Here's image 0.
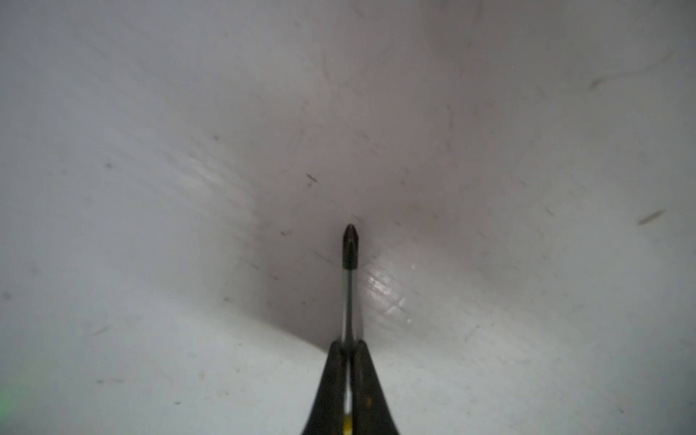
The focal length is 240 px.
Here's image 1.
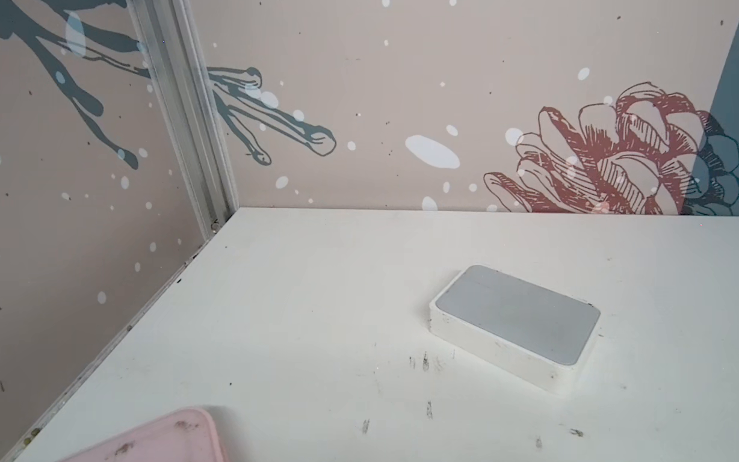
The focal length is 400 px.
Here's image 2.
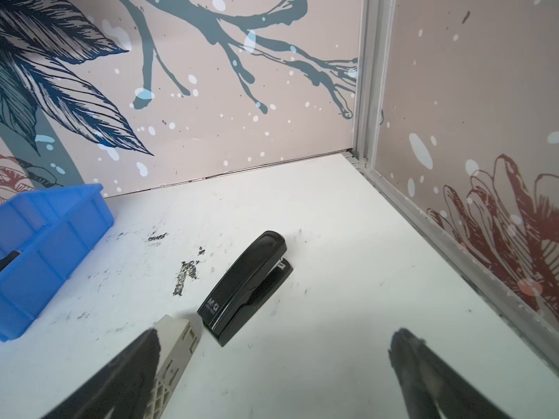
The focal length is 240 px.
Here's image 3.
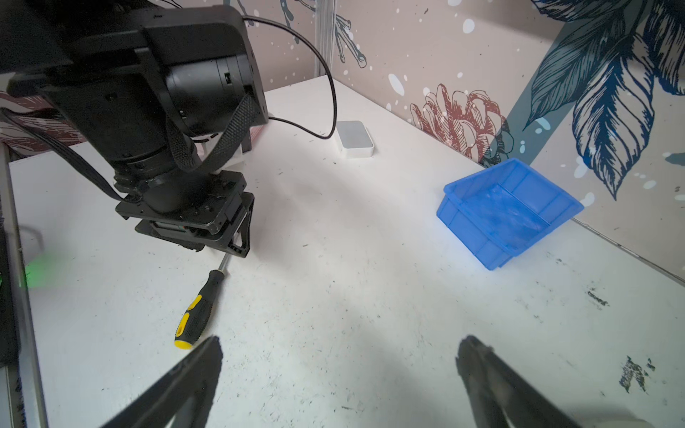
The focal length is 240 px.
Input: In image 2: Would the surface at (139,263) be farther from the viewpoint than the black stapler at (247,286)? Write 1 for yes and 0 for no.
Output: 1
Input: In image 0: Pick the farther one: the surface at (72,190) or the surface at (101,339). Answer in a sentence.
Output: Of the surface at (72,190) and the surface at (101,339), the one with the larger depth is the surface at (101,339).
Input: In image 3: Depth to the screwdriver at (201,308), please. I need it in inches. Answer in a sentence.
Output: The screwdriver at (201,308) appears at a camera distance of 10.6 in.
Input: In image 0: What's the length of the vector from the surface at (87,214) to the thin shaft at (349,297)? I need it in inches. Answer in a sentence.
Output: Taking depth into account, the surface at (87,214) and the thin shaft at (349,297) are 3.2 in apart.
